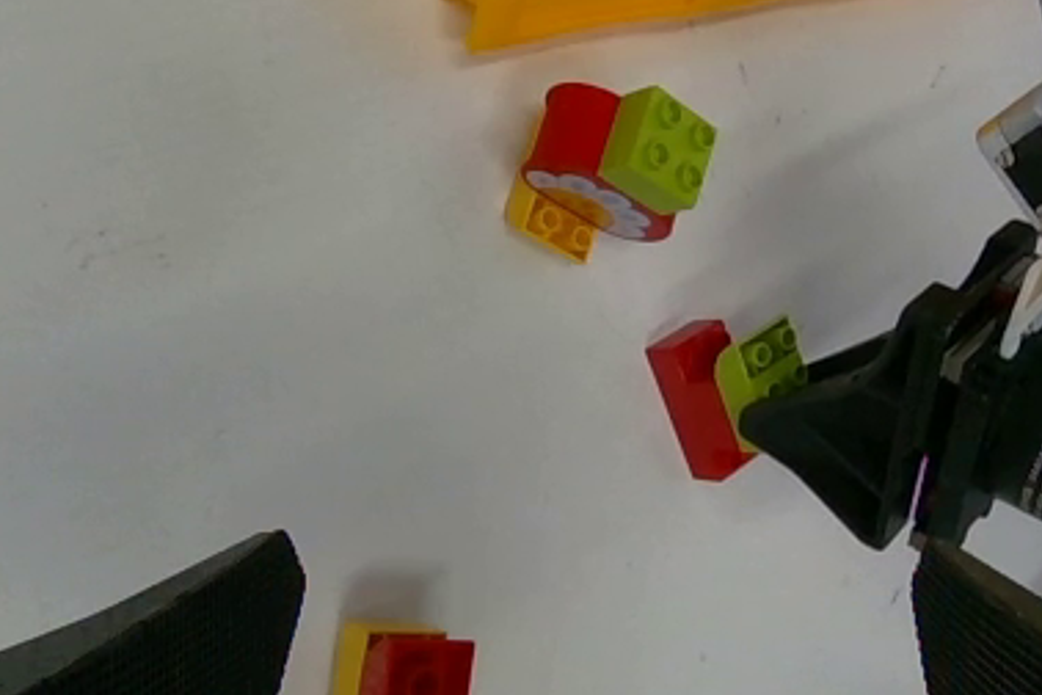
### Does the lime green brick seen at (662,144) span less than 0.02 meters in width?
no

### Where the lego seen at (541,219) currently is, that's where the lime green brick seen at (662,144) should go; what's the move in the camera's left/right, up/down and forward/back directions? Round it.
0.05 meters to the left, 0.02 meters down, 0.04 meters forward

